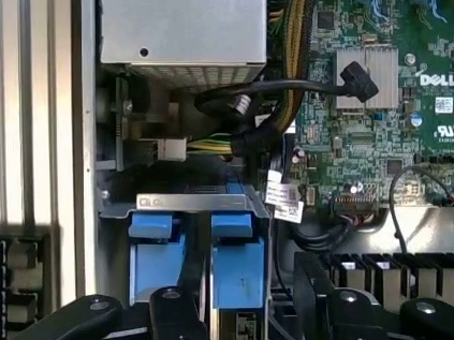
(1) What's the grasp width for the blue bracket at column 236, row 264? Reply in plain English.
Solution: Around 2.1 centimeters across.
